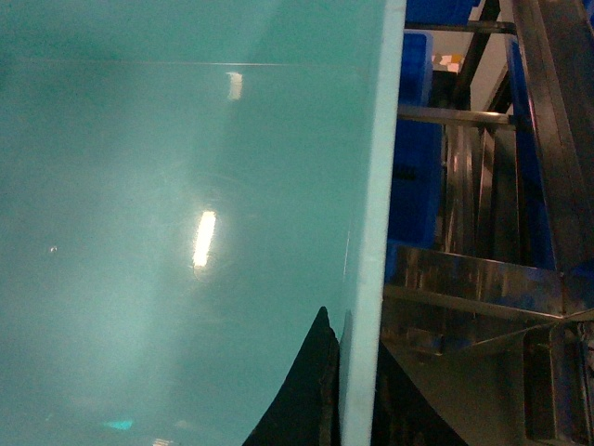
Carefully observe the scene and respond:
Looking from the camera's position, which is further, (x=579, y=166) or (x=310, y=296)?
(x=579, y=166)

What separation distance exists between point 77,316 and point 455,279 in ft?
0.85

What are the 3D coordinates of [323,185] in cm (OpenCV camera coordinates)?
(0.8, -2.1, 16.8)

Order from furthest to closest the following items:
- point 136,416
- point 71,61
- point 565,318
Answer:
point 565,318 > point 71,61 > point 136,416

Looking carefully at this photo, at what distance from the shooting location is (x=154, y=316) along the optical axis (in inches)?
6.50

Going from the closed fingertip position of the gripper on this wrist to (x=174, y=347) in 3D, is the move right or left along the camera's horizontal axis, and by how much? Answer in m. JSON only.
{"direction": "left", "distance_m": 0.065}

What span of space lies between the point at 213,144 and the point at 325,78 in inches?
2.44

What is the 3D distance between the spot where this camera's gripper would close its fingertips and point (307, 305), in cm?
5.6

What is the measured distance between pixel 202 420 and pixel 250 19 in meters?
0.17

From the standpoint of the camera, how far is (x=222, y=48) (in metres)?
0.18

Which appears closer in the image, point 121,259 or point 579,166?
point 121,259

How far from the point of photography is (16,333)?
17.3 cm

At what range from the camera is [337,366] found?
0.08 m

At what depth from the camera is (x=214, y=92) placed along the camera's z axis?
0.19 metres

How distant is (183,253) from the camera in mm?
171

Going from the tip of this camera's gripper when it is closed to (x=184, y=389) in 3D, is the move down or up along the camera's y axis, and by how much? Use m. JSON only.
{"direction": "down", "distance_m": 0.043}

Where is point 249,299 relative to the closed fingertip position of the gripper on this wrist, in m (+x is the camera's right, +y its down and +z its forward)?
(-0.033, 0.006, 0.059)

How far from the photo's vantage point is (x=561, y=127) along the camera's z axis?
0.38 m

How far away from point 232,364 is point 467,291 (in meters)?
0.21

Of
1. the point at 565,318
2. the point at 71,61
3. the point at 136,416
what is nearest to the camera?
the point at 136,416

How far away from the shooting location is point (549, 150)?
1.263 feet

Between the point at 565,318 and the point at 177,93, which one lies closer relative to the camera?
the point at 177,93

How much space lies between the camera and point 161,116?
18.9 centimetres

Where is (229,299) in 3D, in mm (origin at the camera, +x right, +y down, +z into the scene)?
(-32, 29, 162)

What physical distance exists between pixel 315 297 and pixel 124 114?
0.446 feet

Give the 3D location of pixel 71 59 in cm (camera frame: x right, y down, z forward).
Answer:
(-13.0, -9.7, 20.9)

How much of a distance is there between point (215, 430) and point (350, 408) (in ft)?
0.34
